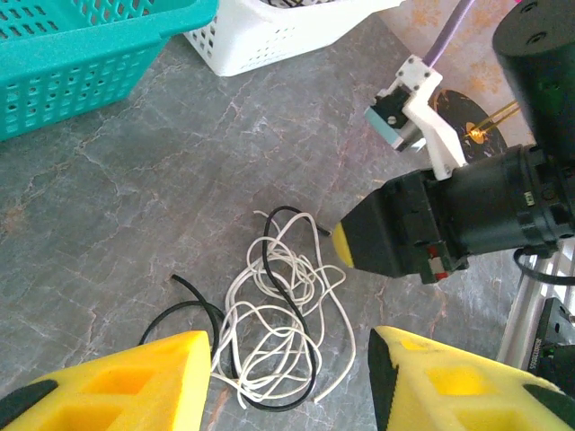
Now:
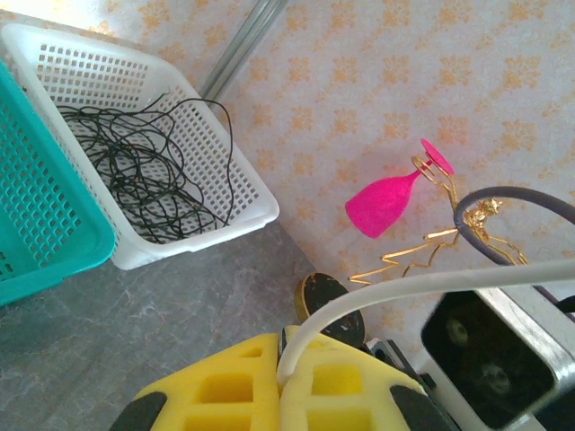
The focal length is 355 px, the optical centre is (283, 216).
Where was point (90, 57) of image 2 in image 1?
out of view
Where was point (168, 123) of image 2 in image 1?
out of view
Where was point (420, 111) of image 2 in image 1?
out of view
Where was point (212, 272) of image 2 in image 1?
[326, 86]
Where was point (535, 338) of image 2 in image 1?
moved
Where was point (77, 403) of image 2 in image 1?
[207, 224]
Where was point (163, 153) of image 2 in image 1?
out of view
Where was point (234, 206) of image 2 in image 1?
out of view
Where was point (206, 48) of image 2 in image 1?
out of view
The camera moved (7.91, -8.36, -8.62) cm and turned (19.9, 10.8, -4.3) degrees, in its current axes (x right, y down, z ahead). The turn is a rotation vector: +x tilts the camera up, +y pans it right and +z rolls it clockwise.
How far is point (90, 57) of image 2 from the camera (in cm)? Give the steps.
In image 1: out of view, so can't triangulate
Depth ≈ 50.3 cm
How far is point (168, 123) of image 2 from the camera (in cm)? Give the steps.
In image 1: out of view, so can't triangulate
Depth ≈ 61.0 cm
